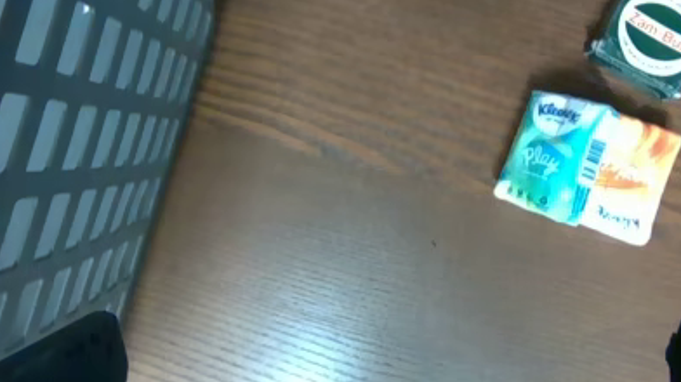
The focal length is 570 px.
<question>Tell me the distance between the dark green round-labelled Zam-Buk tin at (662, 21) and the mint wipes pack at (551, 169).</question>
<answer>12.2 centimetres</answer>
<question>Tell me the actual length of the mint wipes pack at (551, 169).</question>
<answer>7.3 centimetres</answer>
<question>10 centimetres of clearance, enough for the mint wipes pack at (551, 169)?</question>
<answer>yes</answer>
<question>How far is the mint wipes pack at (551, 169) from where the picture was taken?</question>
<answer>34.0 centimetres</answer>
